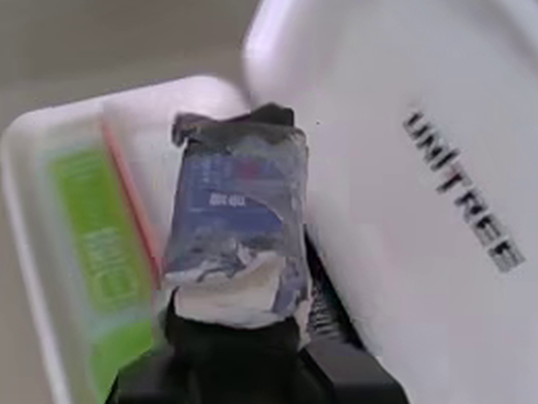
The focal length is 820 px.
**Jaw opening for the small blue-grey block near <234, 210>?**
The estimated width of the small blue-grey block near <234, 210> is 16 mm.

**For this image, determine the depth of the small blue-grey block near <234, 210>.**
The small blue-grey block near <234, 210> lies at roughly 102 mm from the camera.

